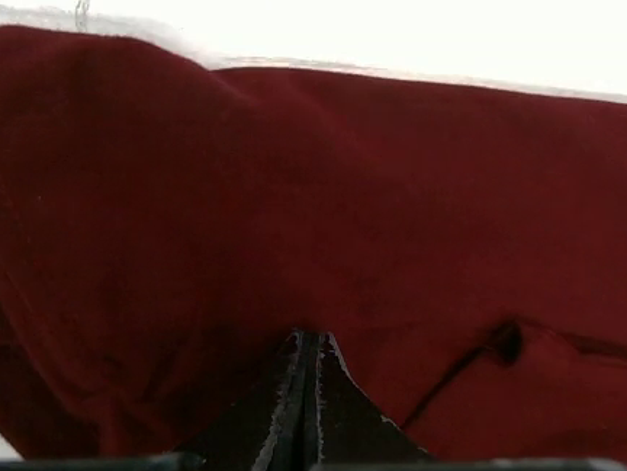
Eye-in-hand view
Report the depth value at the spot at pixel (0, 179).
About 0.120 meters from the camera.

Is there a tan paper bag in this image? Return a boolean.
False

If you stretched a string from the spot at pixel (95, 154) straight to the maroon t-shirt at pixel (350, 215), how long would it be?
Roughly 0.061 meters.

